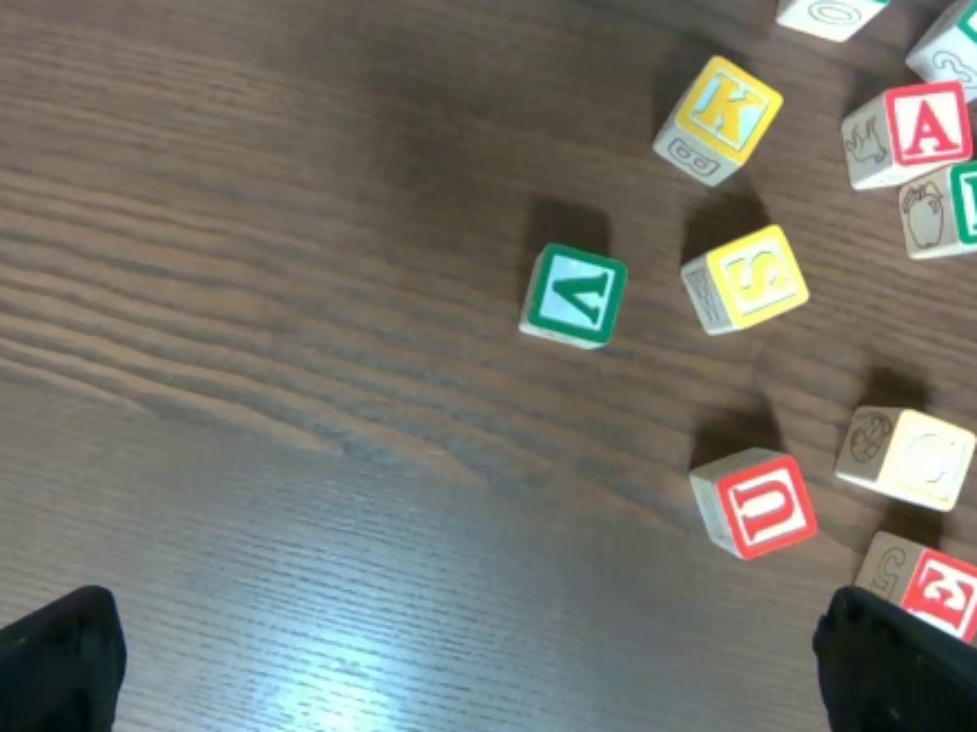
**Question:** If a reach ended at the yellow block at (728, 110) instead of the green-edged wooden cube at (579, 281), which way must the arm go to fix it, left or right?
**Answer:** left

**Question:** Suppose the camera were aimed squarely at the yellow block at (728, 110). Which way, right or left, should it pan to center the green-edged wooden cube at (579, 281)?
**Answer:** left

